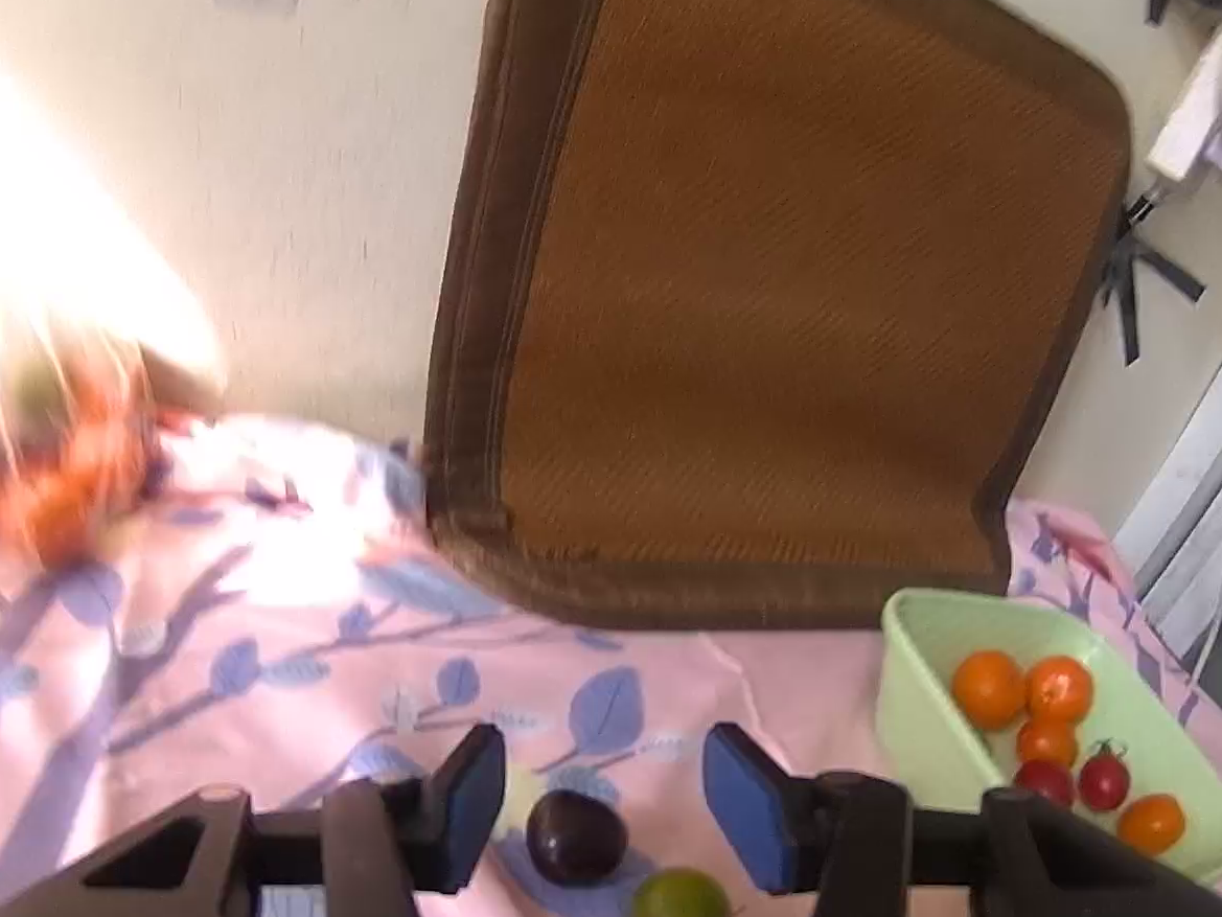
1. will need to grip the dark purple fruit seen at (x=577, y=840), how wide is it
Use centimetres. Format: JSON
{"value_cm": 2.9}
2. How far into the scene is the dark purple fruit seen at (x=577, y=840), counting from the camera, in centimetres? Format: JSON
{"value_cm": 20.7}
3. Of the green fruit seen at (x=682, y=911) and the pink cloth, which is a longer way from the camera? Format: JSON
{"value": "pink cloth"}
